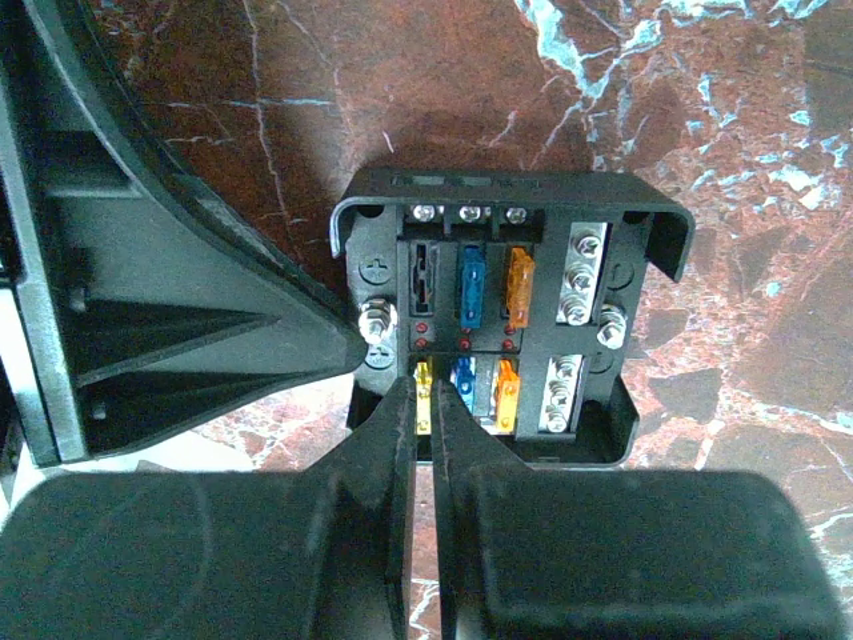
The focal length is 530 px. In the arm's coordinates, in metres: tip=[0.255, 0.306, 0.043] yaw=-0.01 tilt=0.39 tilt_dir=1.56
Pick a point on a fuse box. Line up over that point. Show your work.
Fuse box: at (533, 334)
Where the gripper would land: (411, 375)
Error right in the picture ~ 0.034 m
Error up in the picture ~ 0.016 m
Picture right, in the arm's axes = (cos(yaw), sin(yaw)) = (cos(-0.01), sin(-0.01)) = (1.000, -0.010)
Picture up, in the arm's axes = (-sin(yaw), cos(yaw)) = (0.010, 1.000)
Move = error right * picture right + error up * picture up = 0.034 * (1.000, -0.010) + 0.016 * (0.010, 1.000) = (0.034, 0.016) m
Target = tip + move = (0.255, 0.306) + (0.034, 0.016) = (0.289, 0.322) m
Length of the move = sqrt(0.034**2 + 0.016**2) = 0.038 m
Lined up before the move (within 0.02 m)? 0.038 >= 0.02, so no
